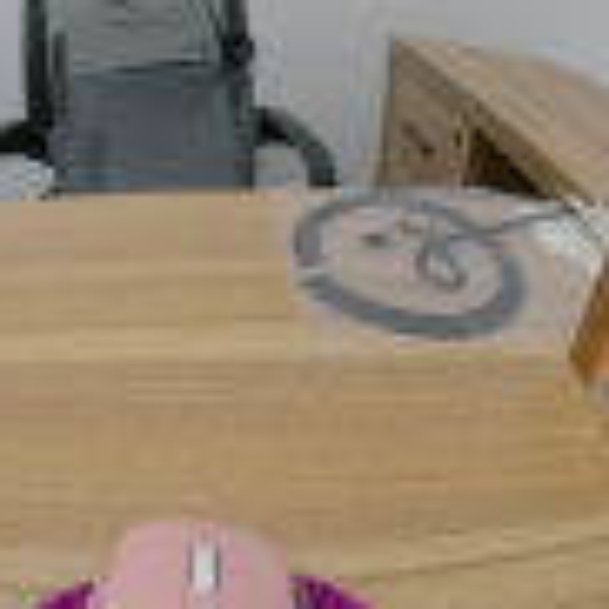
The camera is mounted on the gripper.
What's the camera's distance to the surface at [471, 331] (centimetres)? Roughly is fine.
33 cm
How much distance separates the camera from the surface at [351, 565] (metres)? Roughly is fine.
0.21 m
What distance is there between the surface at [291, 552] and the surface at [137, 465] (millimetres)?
76 mm
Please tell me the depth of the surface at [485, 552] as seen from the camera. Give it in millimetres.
216 mm
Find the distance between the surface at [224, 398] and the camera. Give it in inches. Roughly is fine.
11 in
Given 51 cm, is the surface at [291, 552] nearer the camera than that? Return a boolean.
true
